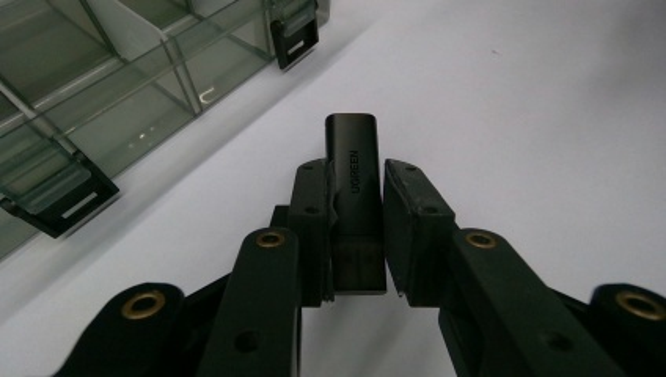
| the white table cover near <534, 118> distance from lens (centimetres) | 16 |
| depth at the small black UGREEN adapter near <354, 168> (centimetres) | 10 |
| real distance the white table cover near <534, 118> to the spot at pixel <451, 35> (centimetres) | 7 |
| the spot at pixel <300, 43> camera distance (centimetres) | 17 |
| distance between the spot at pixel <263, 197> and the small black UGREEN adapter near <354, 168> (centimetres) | 5 |
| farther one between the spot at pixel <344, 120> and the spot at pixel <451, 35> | spot at pixel <451, 35> |
